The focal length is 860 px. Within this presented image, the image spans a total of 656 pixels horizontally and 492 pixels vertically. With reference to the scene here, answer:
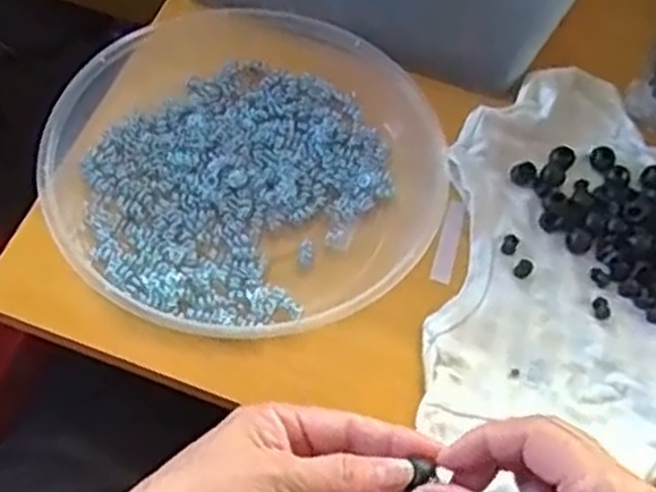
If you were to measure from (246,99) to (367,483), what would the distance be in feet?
0.961

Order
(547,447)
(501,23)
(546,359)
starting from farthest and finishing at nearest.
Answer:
(501,23) → (546,359) → (547,447)

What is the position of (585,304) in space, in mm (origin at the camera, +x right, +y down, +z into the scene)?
(149, 34, 511)

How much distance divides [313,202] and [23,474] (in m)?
0.228

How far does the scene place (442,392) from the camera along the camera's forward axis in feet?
1.541

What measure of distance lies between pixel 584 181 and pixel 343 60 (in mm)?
174

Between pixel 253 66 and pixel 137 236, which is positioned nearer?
pixel 137 236

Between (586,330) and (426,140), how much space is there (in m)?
0.145

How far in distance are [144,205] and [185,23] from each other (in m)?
0.140

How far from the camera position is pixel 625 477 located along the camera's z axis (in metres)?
0.323

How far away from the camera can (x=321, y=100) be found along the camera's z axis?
56.6cm

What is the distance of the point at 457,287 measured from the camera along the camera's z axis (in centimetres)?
51.0

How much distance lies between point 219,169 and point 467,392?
0.198m

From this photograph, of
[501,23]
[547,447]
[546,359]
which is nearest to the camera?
[547,447]

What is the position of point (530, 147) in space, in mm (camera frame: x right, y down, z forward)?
(129, -63, 560)

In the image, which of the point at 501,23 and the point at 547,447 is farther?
the point at 501,23

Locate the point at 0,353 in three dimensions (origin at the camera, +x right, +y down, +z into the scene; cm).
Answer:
(-27.1, 8.9, 69.1)

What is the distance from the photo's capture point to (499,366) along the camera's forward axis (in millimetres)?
481

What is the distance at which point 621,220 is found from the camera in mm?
532

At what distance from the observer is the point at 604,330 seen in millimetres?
504

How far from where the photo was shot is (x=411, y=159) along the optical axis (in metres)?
0.532

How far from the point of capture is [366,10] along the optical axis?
1.969ft

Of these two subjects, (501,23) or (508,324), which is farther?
(501,23)
